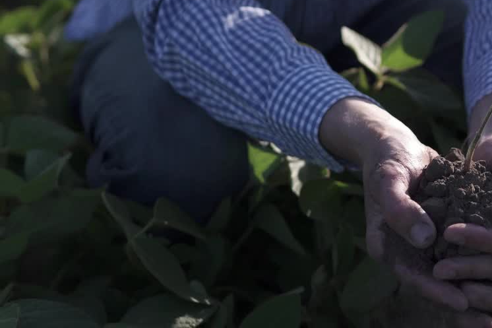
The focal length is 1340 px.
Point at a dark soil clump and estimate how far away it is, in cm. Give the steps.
Position in the image: (446, 210)
Opposite edges: (392, 319), (482, 162)
Size in the image = √((482 − 392)² + (319 − 162)²) = 181 px
Real size ≈ 14.3 cm
Distance = focal length × real size ÷ size in the image = 1340 × 14.3 ÷ 181 = 105.9 cm
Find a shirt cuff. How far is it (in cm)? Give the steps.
Position in the image: (308, 111)
Opposite edges: (300, 157), (317, 64)
Size in the image = √((317 − 300)² + (157 − 64)²) = 95 px
Real size ≈ 8.5 cm
Distance = focal length × real size ÷ size in the image = 1340 × 8.5 ÷ 95 = 119.9 cm
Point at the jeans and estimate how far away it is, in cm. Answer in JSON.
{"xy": [215, 151], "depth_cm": 133.0}
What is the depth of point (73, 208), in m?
1.30
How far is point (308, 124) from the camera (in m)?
1.19
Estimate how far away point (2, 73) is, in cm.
165.6
